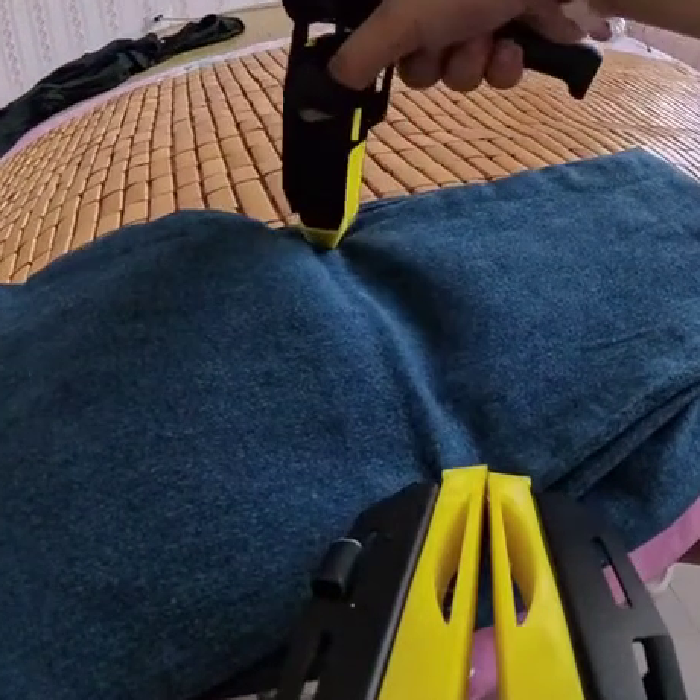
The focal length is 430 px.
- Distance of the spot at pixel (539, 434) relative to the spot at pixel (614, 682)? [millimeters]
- 121 millimeters
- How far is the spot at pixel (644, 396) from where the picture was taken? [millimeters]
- 154 millimeters
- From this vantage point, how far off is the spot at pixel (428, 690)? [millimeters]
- 53 millimeters
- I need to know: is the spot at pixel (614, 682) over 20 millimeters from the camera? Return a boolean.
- true
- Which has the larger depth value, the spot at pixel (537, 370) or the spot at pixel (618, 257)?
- the spot at pixel (618, 257)
